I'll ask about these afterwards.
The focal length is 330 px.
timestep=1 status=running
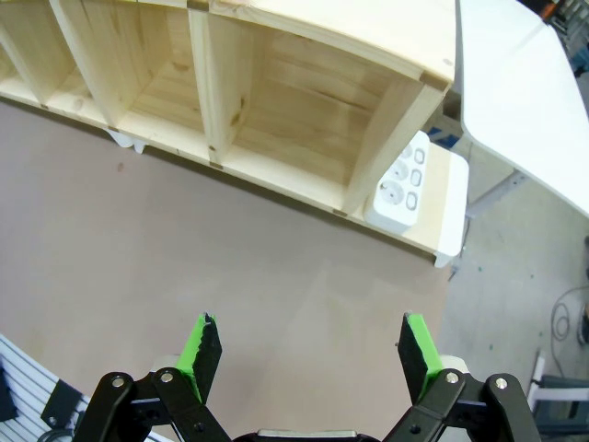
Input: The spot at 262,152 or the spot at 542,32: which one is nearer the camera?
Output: The spot at 262,152
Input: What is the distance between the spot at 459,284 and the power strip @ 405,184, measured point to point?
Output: About 127.7 cm
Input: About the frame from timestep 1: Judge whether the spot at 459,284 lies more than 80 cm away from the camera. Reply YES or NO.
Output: YES
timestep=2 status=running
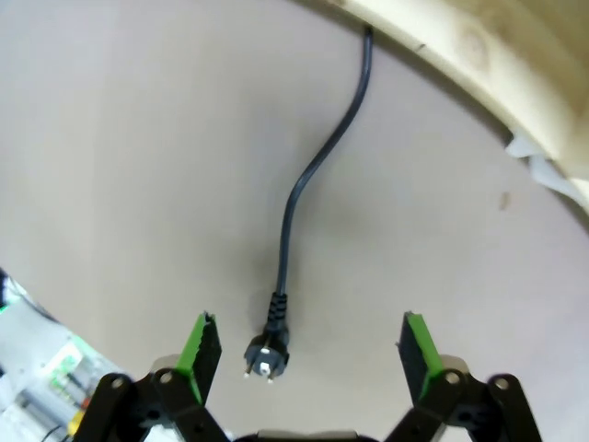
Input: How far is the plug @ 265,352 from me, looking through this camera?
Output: About 25.3 cm
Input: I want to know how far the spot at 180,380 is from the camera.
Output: About 9.0 cm
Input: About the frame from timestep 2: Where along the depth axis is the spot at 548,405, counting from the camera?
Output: About 30.0 cm
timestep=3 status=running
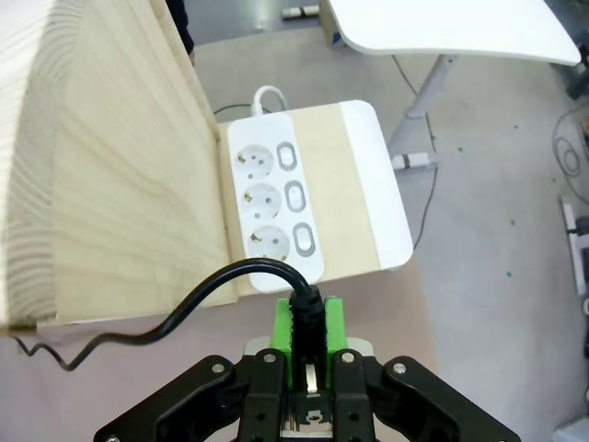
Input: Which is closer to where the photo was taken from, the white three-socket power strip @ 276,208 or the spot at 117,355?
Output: The white three-socket power strip @ 276,208
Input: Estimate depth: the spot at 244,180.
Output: About 31.5 cm
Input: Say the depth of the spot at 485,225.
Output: About 132.4 cm
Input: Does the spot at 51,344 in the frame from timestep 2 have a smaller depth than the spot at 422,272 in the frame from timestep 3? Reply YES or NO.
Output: YES
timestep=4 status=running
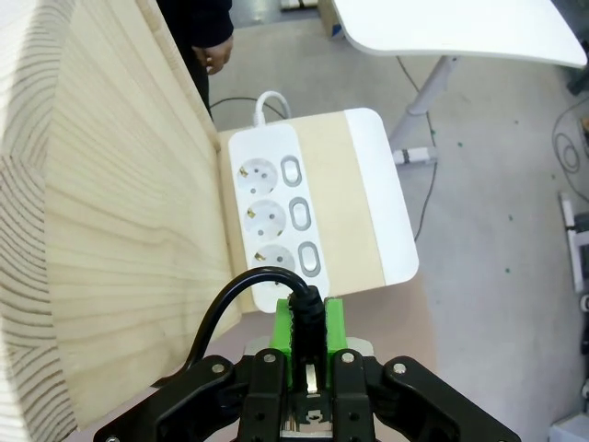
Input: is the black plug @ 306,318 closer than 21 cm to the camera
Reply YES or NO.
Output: YES
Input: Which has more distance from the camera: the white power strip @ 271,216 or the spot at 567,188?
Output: The spot at 567,188
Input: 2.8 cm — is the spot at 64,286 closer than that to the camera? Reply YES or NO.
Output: NO
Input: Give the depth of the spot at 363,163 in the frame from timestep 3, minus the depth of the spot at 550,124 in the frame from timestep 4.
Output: -108.4 cm
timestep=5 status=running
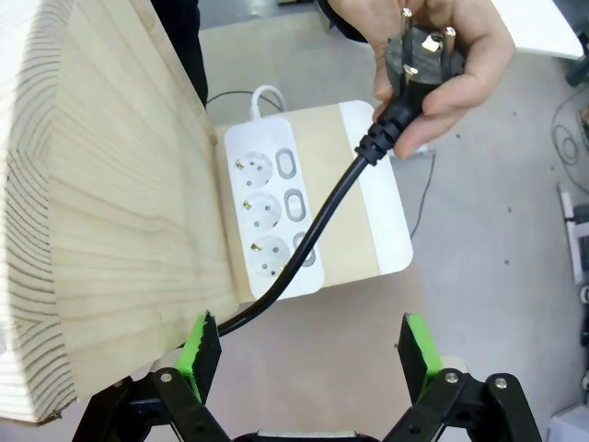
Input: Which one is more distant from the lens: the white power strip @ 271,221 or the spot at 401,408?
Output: The spot at 401,408
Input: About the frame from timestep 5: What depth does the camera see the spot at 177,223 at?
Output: About 18.5 cm
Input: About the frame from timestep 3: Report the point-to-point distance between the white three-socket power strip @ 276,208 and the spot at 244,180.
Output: About 4.3 cm
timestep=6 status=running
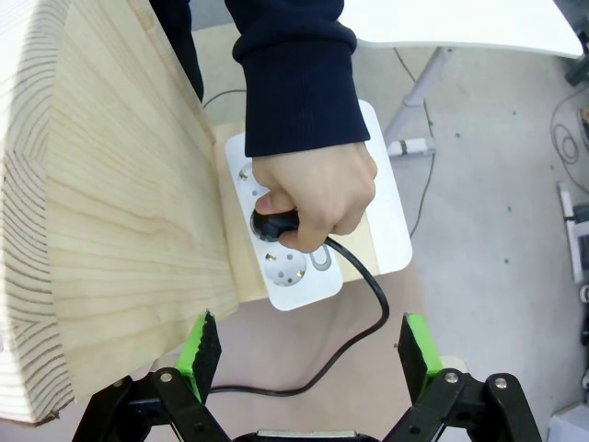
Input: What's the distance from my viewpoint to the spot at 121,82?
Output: About 12.6 cm
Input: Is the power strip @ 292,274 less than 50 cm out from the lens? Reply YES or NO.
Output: YES
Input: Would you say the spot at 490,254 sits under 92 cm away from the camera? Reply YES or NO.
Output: NO
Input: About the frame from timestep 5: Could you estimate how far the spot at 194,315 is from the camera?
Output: About 18.1 cm
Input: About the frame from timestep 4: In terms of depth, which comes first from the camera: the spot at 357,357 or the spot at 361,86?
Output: The spot at 357,357
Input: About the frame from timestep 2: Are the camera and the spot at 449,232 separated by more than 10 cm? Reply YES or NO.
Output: YES
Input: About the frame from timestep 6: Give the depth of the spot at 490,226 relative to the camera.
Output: About 131.6 cm
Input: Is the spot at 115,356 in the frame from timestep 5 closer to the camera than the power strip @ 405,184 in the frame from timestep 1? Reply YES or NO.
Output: YES
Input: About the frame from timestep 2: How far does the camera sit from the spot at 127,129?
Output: About 25.0 cm
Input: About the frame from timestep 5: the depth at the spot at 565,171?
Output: About 137.6 cm
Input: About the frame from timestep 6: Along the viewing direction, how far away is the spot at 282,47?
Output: About 17.2 cm
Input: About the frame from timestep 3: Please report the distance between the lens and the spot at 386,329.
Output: About 36.9 cm
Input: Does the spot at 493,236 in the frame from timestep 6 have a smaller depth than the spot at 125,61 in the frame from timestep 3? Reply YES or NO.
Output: NO
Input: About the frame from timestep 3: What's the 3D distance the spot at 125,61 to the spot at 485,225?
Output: About 150.2 cm
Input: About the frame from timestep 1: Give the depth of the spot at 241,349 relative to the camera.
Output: About 44.2 cm
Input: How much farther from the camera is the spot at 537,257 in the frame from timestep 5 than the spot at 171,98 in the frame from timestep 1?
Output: 81.7 cm
